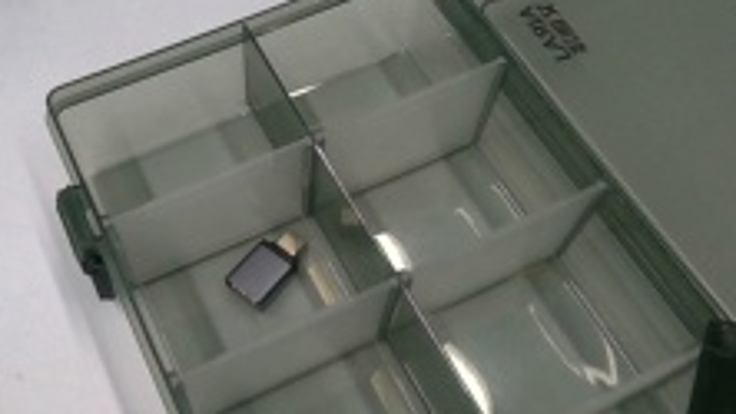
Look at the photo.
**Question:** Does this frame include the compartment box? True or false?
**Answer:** True

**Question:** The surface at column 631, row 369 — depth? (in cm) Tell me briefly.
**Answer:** Approximately 22.2 centimeters.

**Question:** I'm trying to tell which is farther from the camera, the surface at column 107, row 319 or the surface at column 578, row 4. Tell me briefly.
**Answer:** The surface at column 578, row 4, by depth.

